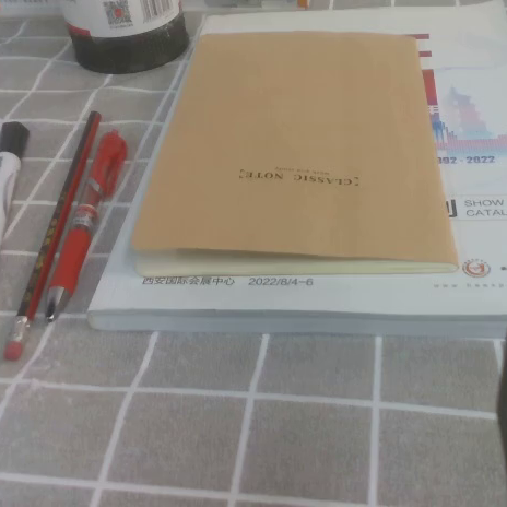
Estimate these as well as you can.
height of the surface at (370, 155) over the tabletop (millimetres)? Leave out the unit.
21
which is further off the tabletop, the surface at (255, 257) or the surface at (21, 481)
surface at (255, 257)
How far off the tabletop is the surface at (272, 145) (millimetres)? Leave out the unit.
27
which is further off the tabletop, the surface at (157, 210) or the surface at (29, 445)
surface at (157, 210)
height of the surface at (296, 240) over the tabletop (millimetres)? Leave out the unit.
24
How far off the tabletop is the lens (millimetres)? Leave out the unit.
219
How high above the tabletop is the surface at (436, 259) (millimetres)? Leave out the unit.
16
